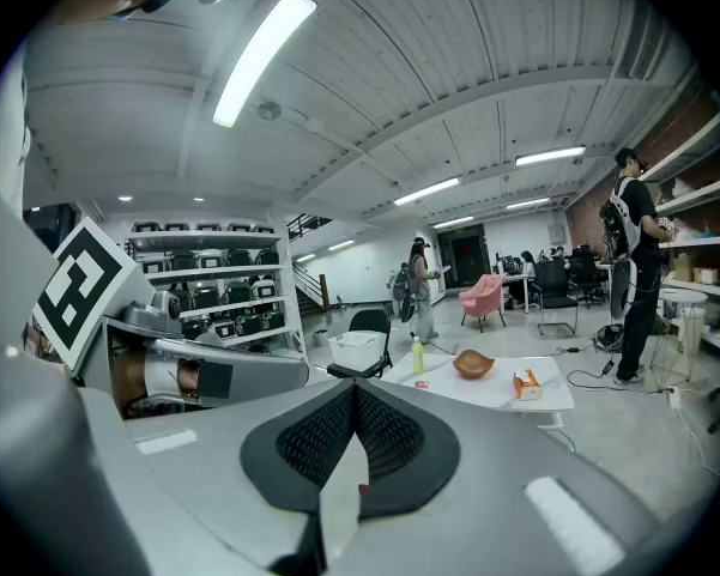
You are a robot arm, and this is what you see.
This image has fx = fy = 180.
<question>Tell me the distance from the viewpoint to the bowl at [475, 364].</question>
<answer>0.90 meters.</answer>
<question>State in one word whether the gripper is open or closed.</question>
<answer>Closed</answer>
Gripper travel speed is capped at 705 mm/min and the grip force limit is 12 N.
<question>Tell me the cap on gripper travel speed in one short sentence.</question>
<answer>The gripper travel speed is capped at 705 mm/min.</answer>
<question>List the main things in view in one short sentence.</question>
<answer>I can see a white table with a brown bowl-like object, a bottle with green liquid and an orange box, plus chairs, shelves of dark cases and people wearing backpacks.</answer>
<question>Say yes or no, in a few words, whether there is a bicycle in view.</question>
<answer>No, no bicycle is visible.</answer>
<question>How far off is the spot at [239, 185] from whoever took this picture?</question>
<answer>2.29 meters.</answer>
